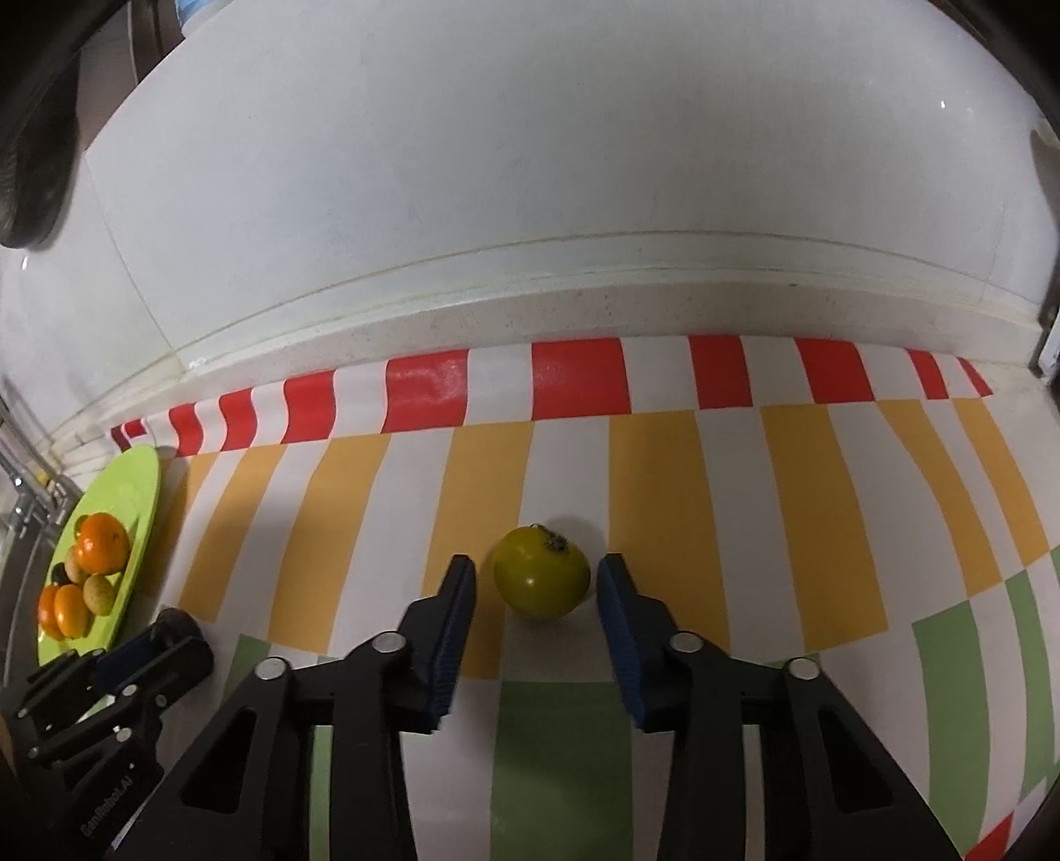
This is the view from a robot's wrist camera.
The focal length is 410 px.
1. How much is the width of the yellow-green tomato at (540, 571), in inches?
Something like 1.2 in.
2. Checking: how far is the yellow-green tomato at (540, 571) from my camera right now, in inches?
Looks like 4.3 in.
